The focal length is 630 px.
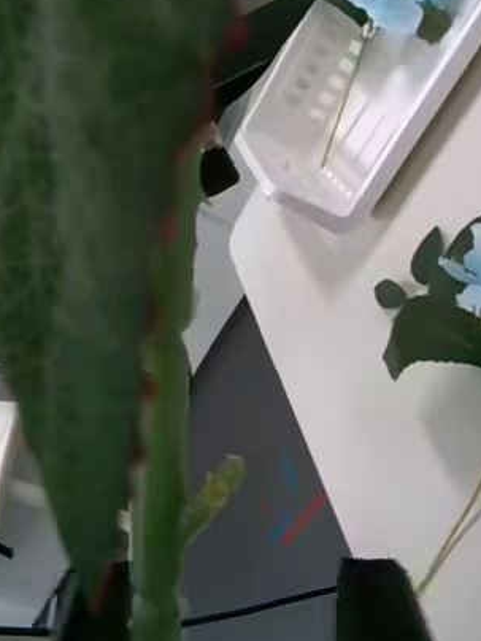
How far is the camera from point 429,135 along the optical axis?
0.633 metres

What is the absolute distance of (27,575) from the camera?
3.136 meters

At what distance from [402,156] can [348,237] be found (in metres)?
0.117

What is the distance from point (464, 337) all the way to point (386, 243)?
240 mm

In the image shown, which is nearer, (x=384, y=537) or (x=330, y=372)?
(x=384, y=537)

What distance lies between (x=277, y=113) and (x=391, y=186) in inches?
9.97

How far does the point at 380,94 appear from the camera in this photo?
0.746 metres

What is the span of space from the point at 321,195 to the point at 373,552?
0.414 m

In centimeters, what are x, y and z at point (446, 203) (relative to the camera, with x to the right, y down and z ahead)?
(19.0, -10.8, 57.0)

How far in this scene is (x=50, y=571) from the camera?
10.400 feet

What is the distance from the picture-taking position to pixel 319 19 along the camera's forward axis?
811 millimetres

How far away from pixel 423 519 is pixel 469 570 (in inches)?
2.12

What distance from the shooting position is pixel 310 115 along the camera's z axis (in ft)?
2.775

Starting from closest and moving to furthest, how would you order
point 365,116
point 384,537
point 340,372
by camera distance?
point 384,537 → point 340,372 → point 365,116

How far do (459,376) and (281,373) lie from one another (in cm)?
27.9

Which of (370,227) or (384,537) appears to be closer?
(384,537)

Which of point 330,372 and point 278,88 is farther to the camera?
point 278,88

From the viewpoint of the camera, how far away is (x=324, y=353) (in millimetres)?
665

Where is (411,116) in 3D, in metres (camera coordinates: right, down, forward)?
(0.169, -0.201, 0.603)

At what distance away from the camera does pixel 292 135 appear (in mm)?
851

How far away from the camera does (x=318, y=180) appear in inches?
31.12

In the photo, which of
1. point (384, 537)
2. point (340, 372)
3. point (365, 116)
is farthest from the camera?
point (365, 116)

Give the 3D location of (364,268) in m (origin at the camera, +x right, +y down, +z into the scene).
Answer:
(0.129, -0.055, 0.655)
